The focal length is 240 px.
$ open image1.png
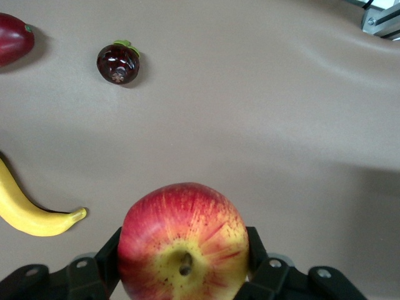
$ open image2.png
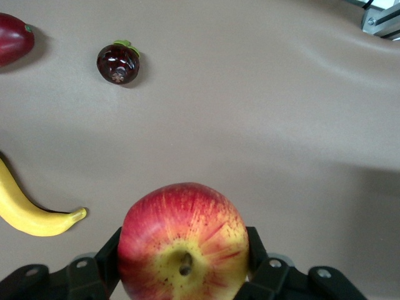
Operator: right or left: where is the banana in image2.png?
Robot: left
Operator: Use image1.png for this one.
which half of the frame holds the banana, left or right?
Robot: left
